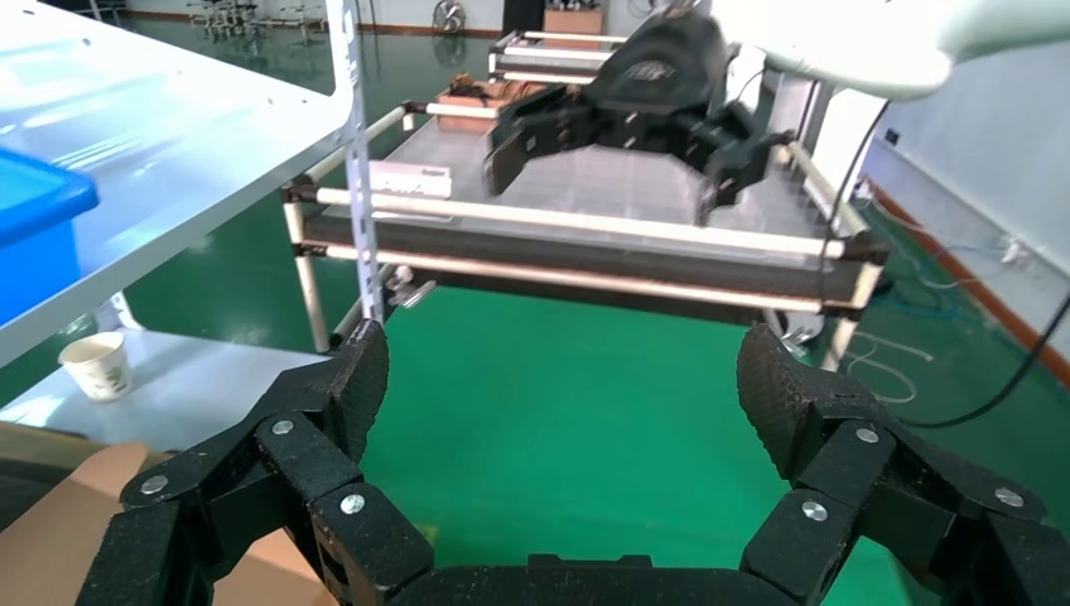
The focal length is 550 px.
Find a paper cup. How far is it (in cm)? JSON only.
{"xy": [95, 362], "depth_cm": 75.3}
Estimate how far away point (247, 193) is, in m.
0.461
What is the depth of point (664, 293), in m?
0.979
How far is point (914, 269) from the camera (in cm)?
248.1
